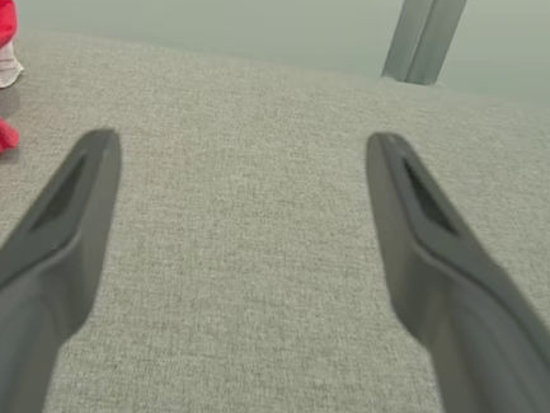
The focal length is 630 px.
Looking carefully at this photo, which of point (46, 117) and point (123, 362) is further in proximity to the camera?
point (46, 117)

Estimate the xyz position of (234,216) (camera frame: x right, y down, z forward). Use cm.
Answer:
(-2.0, 0.4, 30.7)

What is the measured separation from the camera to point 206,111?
0.39 metres

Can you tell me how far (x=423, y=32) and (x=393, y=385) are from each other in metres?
0.62

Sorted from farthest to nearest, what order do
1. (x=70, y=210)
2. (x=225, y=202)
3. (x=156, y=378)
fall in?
(x=225, y=202), (x=156, y=378), (x=70, y=210)

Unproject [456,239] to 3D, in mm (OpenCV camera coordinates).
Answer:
(24, 4, 84)

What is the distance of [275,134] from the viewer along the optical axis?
0.38 m

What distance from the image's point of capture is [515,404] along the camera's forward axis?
0.221 ft

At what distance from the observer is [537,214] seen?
35.9cm

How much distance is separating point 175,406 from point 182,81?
0.25 m

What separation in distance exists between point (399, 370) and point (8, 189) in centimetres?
19.4

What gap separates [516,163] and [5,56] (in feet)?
1.08

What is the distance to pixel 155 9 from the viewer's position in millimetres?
741

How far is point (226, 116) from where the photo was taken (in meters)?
0.38

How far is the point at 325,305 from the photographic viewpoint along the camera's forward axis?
10.84 inches

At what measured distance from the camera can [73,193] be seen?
0.09m

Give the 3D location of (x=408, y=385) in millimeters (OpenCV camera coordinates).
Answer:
(50, 68, 253)

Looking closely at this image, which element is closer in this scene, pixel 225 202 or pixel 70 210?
pixel 70 210

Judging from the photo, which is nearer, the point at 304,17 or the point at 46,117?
the point at 46,117

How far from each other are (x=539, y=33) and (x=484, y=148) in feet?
1.48

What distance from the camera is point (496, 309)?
76 mm

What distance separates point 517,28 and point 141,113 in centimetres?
58.7

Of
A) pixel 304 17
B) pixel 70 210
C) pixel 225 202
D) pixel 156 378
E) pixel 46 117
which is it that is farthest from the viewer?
pixel 304 17
